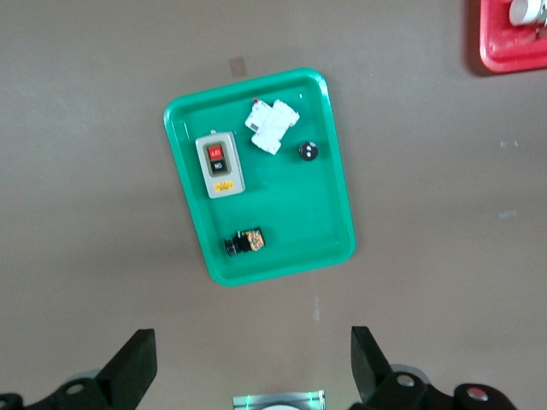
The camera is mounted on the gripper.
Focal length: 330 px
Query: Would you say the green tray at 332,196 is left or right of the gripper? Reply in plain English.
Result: The lateral correction needed for the green tray at 332,196 is to the right.
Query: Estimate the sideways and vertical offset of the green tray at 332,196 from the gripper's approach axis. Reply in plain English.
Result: The alignment correction needed for the green tray at 332,196 in the gripper frame is 108mm right and 46mm up.
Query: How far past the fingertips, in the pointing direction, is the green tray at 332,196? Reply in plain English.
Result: The along-axis distance from the fingertips to the green tray at 332,196 works out to 419mm.
